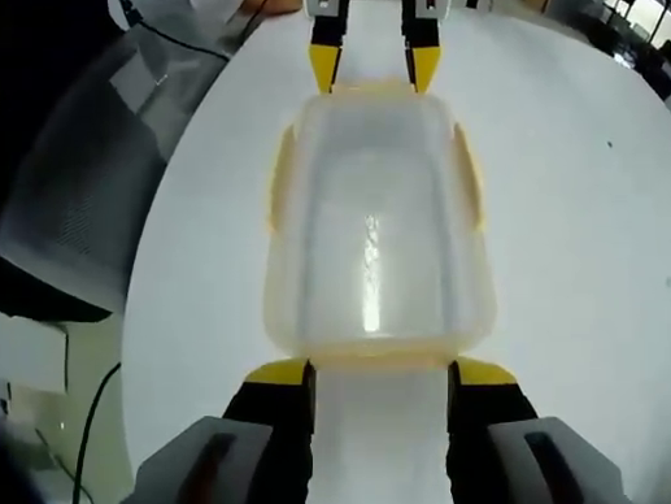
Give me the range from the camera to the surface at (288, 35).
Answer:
38.5 centimeters
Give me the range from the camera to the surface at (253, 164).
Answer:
25.8 centimeters
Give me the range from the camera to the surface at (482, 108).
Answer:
25.5 centimeters
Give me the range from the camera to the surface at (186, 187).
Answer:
26.1 centimeters
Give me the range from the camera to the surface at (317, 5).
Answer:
12.7 centimeters
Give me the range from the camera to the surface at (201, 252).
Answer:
22.7 centimeters
